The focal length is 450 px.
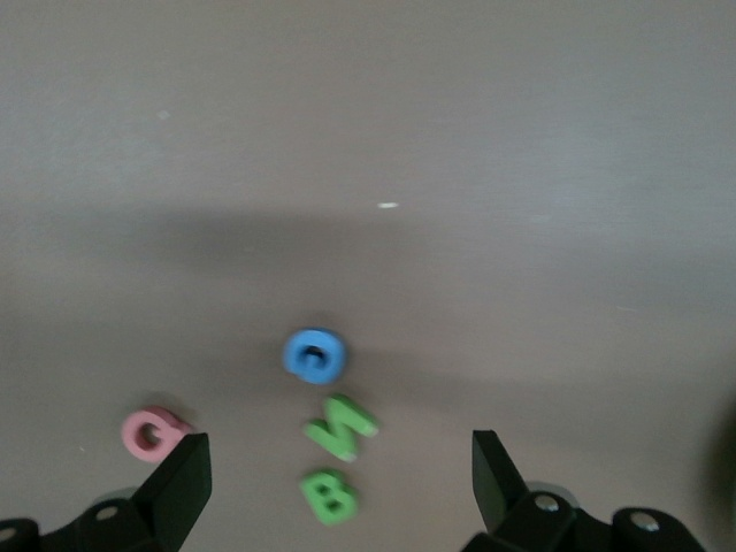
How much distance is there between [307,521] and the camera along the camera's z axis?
274 millimetres

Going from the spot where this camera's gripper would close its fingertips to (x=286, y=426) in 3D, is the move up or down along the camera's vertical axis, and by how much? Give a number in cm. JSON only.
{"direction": "down", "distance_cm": 2.9}

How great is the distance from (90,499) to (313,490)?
14.8 centimetres

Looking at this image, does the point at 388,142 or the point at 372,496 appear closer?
the point at 388,142

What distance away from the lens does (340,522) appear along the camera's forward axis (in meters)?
0.273

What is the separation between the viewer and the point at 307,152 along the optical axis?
9.48 inches

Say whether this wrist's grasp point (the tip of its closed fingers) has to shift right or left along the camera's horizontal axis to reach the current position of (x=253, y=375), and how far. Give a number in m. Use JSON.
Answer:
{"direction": "left", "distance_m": 0.058}

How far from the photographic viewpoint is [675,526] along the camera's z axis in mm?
94

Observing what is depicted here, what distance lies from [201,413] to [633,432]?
0.253 metres

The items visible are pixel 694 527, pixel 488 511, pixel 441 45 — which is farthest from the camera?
pixel 694 527

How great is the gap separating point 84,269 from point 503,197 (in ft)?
0.797

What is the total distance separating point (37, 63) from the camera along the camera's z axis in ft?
0.801

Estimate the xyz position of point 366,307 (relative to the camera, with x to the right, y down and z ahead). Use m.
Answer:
(-0.003, 0.017, 0.252)

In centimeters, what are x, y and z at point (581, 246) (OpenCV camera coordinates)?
(11.4, -1.7, 23.9)

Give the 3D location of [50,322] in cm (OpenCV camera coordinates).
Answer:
(-19.4, 2.7, 26.6)

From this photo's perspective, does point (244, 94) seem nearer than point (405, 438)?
Yes

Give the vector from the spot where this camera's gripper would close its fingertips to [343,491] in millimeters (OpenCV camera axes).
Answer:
(-5, 67, 98)

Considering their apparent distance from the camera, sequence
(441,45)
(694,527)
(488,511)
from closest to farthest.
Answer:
(488,511) → (441,45) → (694,527)

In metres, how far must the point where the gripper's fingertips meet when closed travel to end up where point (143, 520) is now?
0.074

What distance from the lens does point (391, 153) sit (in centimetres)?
23.8

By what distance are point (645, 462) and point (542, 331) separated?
0.100 m

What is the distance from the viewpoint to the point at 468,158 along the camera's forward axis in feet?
0.773

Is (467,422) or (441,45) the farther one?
(467,422)

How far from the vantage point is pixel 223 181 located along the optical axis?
0.246 meters

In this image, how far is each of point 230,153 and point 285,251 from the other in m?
0.061

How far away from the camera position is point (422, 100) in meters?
0.233

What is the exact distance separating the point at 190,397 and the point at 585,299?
0.236 meters
